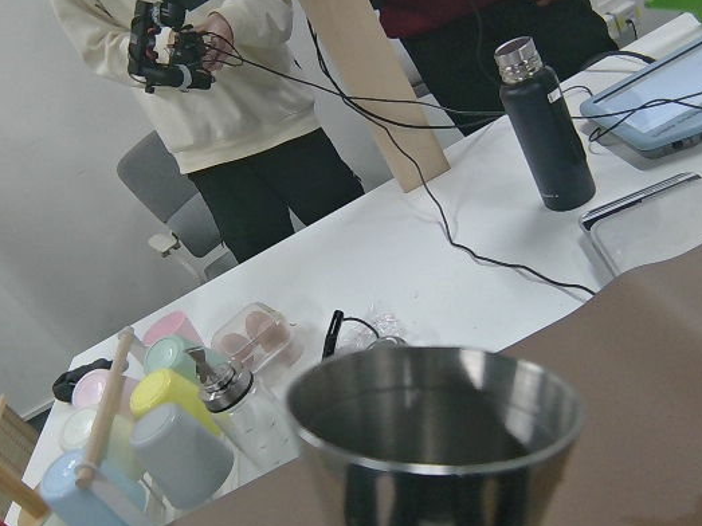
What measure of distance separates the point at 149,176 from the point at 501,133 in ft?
4.221

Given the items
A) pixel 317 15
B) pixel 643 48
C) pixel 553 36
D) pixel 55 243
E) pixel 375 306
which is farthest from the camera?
pixel 55 243

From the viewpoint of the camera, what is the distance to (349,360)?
0.881ft

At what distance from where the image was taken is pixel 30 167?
7.192 feet

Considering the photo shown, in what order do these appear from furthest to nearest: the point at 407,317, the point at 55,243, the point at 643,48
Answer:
the point at 55,243 > the point at 643,48 > the point at 407,317

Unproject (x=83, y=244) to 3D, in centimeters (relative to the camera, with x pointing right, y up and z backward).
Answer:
(-99.3, 6.8, -234.7)

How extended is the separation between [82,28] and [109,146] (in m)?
0.902

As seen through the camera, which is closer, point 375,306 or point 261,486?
point 261,486

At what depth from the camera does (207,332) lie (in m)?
1.053

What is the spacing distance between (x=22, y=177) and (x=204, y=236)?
0.712 metres

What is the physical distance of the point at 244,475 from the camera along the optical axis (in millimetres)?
606

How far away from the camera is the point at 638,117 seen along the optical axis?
33.68 inches

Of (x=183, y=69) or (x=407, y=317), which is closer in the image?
(x=407, y=317)

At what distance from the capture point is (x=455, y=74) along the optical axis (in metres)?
1.418

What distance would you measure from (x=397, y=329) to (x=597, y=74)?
2.099ft

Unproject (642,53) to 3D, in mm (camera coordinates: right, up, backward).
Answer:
(501, 361, -1057)

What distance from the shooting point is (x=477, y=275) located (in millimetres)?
808

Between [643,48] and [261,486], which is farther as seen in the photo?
[643,48]

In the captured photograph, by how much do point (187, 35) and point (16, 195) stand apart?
1.415 m

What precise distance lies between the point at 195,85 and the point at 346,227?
37.7 centimetres

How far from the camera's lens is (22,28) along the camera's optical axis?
2.018 meters

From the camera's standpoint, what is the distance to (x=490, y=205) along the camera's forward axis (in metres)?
0.930

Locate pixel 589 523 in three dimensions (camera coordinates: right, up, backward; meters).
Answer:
(0.144, -0.158, -0.375)
